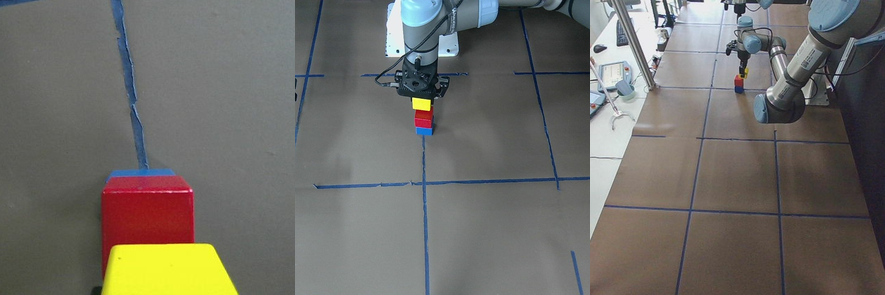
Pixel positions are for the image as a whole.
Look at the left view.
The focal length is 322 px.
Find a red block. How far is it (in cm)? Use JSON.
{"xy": [147, 211], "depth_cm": 17.0}
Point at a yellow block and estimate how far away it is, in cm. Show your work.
Position in the image: (165, 271)
Opposite edges: (106, 268), (225, 268)
Size in the image = 225 - 106 = 119 px
Actual size: about 5.0 cm
Depth = focal length * actual size / size in the image = 322 * 5.0 / 119 = 13.5 cm
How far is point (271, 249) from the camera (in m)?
0.270
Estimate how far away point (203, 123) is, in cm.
27.0
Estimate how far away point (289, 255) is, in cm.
27.1
